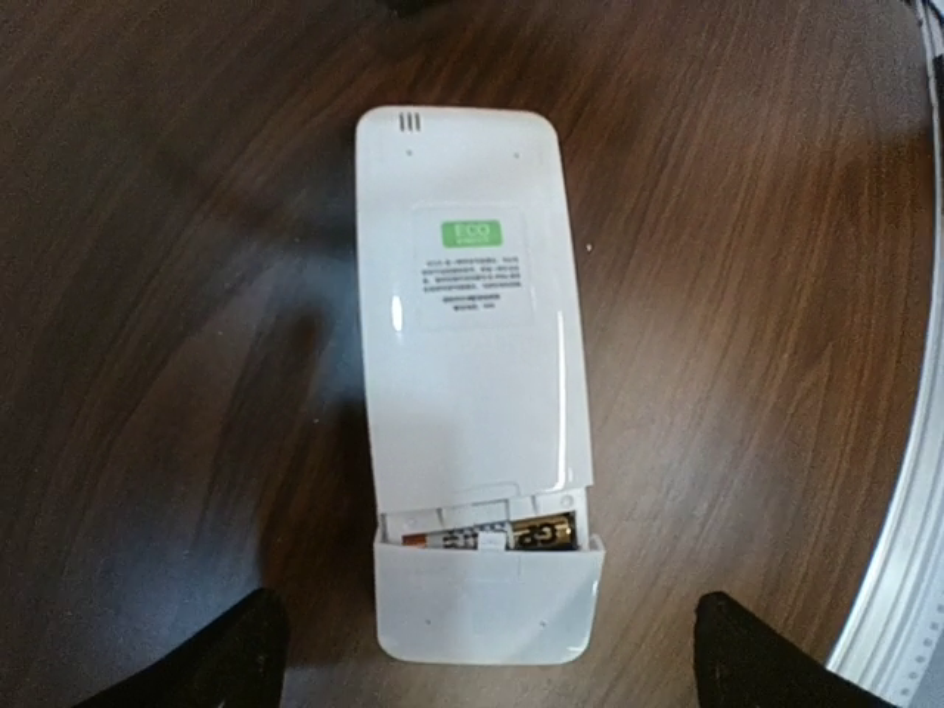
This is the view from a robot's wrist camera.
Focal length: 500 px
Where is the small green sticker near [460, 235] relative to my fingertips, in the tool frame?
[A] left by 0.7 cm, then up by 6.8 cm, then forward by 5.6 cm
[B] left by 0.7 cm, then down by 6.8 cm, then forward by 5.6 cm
[A] left by 0.7 cm, then up by 6.8 cm, then forward by 5.6 cm

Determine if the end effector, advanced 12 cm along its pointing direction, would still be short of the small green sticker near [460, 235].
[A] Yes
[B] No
[B] No

